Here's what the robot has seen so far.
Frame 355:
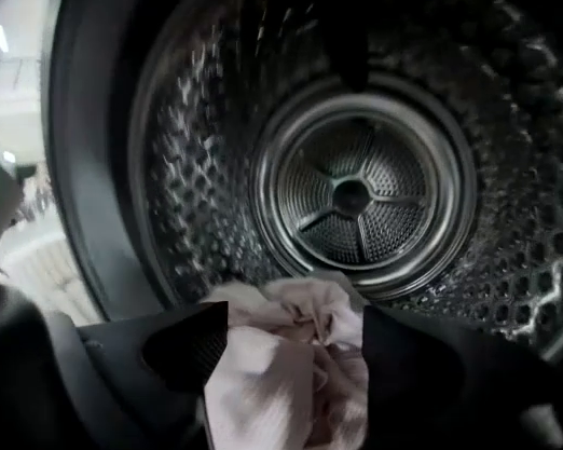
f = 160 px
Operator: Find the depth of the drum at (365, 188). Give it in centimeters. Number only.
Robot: 36.6
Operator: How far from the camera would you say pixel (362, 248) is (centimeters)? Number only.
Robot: 39.4
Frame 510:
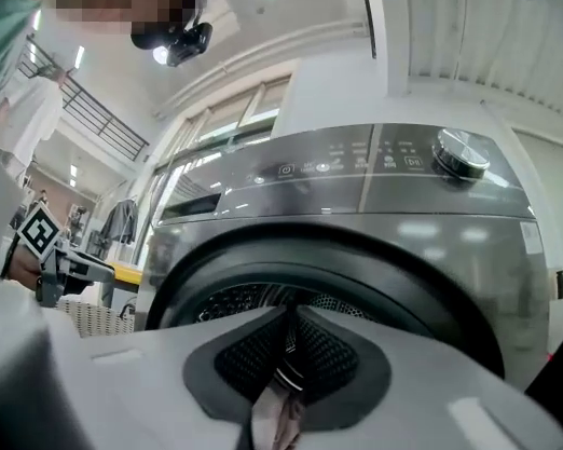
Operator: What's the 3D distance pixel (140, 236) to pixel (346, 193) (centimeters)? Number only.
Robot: 347.0
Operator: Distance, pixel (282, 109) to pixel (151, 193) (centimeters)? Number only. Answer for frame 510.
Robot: 321.0
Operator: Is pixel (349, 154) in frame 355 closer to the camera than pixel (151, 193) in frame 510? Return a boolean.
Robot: True
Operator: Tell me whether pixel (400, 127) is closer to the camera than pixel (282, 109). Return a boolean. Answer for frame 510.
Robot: True
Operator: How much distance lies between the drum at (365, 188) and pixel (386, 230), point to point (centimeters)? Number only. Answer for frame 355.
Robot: 11.7
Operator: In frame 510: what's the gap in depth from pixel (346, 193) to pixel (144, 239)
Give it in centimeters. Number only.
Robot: 229.3
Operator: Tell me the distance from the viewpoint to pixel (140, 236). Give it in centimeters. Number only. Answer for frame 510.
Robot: 244.9
